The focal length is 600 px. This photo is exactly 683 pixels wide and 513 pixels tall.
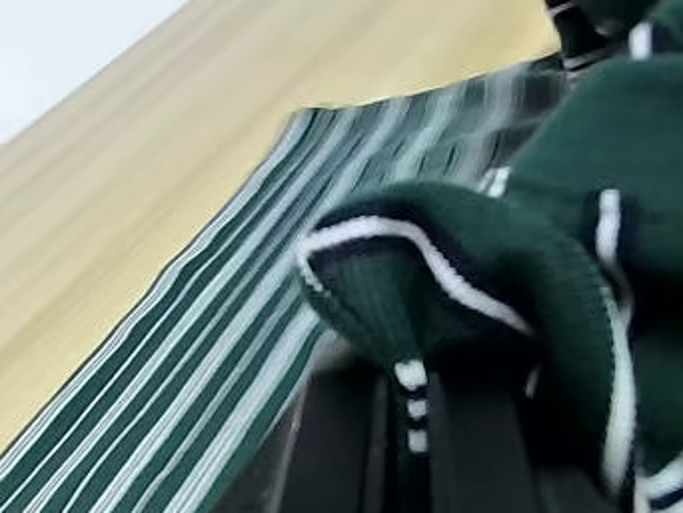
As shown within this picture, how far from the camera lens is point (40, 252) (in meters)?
0.440

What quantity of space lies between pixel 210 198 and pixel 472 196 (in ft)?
1.051

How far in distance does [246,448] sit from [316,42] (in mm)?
375

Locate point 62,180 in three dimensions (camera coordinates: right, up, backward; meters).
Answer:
(-0.232, 0.063, -0.533)

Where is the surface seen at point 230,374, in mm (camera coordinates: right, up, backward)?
(-44, -47, -243)

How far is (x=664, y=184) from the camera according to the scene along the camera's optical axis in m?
0.069

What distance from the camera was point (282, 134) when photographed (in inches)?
15.58

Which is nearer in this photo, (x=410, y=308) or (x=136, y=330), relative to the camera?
(x=410, y=308)

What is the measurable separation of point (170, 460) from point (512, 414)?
188 mm

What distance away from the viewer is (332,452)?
0.062 metres

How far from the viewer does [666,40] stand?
7.8cm

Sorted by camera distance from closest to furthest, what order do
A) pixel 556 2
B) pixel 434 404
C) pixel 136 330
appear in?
pixel 434 404
pixel 556 2
pixel 136 330

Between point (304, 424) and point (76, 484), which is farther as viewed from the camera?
point (76, 484)

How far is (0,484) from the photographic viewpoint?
10.25 inches

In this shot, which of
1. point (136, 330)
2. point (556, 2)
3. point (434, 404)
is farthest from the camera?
point (136, 330)

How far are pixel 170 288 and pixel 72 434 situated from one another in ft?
0.272

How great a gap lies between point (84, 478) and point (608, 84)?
235 millimetres

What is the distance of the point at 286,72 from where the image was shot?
48.0cm

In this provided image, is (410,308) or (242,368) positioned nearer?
(410,308)

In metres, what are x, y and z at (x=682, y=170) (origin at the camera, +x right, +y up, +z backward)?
(0.040, 0.010, -0.069)

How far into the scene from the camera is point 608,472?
6.2cm

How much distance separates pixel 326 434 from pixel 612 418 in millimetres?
30

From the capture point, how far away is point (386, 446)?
6.3 centimetres
